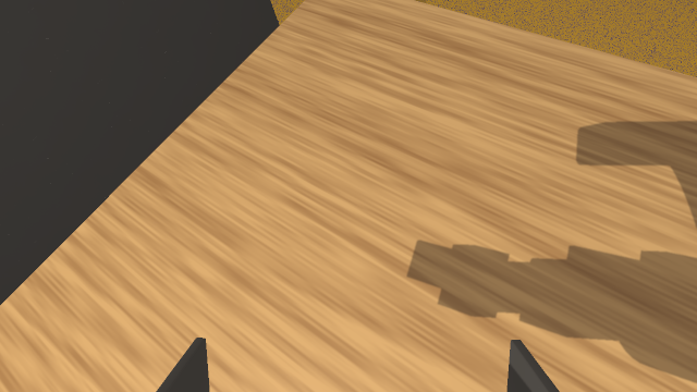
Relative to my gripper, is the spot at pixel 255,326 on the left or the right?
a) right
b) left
b
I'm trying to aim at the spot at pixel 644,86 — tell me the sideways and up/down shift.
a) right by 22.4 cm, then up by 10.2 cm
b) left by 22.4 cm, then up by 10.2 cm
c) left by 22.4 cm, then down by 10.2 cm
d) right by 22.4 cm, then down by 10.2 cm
a
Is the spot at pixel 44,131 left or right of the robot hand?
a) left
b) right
a
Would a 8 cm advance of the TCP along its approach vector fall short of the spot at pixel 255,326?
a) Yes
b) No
a
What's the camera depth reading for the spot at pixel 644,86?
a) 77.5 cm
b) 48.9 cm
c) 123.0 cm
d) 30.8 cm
d
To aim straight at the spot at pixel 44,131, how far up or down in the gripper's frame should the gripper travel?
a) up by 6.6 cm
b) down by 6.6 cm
a
